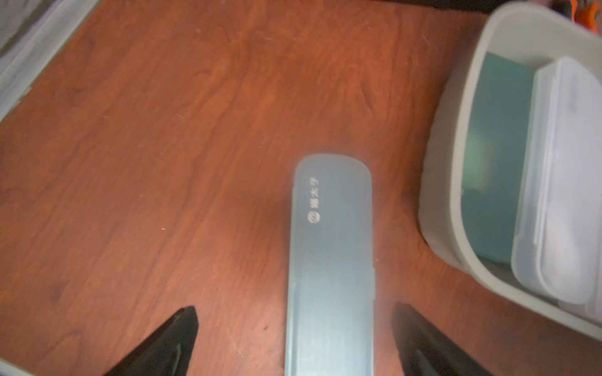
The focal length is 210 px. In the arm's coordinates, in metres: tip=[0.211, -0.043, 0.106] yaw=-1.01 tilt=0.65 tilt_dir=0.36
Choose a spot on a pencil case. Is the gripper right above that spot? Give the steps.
Pencil case: at (329, 260)
Where the gripper would land: (280, 270)
Gap right in the image ≈ 0.043 m
Gap up in the image ≈ 0.008 m
Image right, in the arm's axes = (cos(yaw), sin(yaw)) = (cos(-1.01), sin(-1.01)) = (0.532, -0.847)
Image up, in the arm's axes = (-sin(yaw), cos(yaw)) = (0.847, 0.532)
Move = gap right · image right + gap up · image up = 0.043 · (0.532, -0.847) + 0.008 · (0.847, 0.532) = (0.030, -0.032) m
New position = tip + move = (0.211, -0.043) + (0.030, -0.032) = (0.241, -0.075) m
Distance to move = √(0.030² + (-0.032)²) = 0.044 m
Lined up (within 0.02 m)? 0.044 ≥ 0.02, so no
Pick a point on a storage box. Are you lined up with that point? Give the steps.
Storage box: at (462, 130)
Where the gripper would land: (280, 270)
Gap right in the image ≈ 0.139 m
Gap up in the image ≈ 0.106 m
Image right, in the arm's axes = (cos(yaw), sin(yaw)) = (cos(-1.01), sin(-1.01)) = (0.532, -0.847)
Image up, in the arm's axes = (-sin(yaw), cos(yaw)) = (0.847, 0.532)
Move = gap right · image right + gap up · image up = 0.139 · (0.532, -0.847) + 0.106 · (0.847, 0.532) = (0.164, -0.061) m
New position = tip + move = (0.211, -0.043) + (0.164, -0.061) = (0.375, -0.104) m
Distance to move = √(0.164² + (-0.061)²) = 0.175 m
Lined up (within 0.02 m)? 0.175 ≥ 0.02, so no
